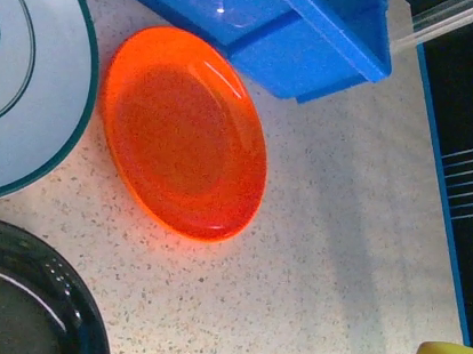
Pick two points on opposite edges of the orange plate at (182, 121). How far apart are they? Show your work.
True size ≈ 14.7 cm
Edges: (140, 31), (228, 237)
Size in pixels = √((228 - 140)² + (237 - 31)²) = 224 px
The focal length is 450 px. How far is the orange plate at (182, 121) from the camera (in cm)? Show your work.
Distance = focal length × true size / size in pixels = 450 × 14.7 / 224 = 29.5 cm
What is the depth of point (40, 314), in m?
0.214
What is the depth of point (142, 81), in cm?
29.4
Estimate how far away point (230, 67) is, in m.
0.341
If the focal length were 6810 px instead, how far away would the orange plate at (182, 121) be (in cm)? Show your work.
Distance = focal length × true size / size in pixels = 6810 × 14.7 / 224 = 446.9 cm
